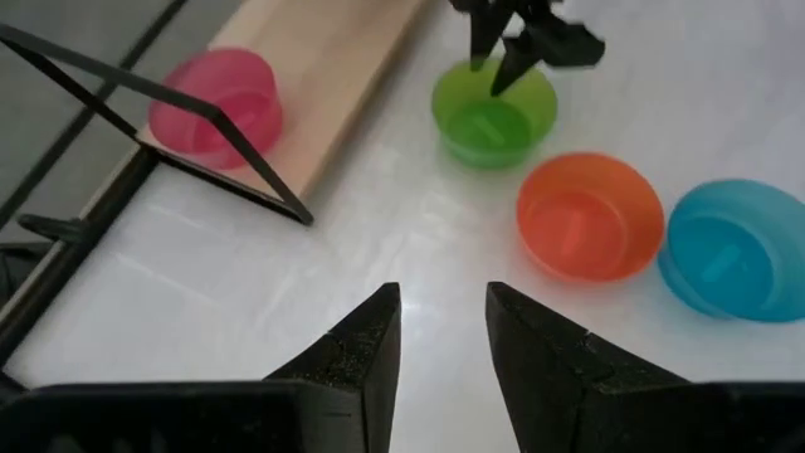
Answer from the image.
I want to know how far the orange bowl seen at <591, 218> is from the camera. No need to be exact.
38 cm
How far should the hand move laterally to line up with the orange bowl seen at <591, 218>? No need to be exact.
Right by 16 cm
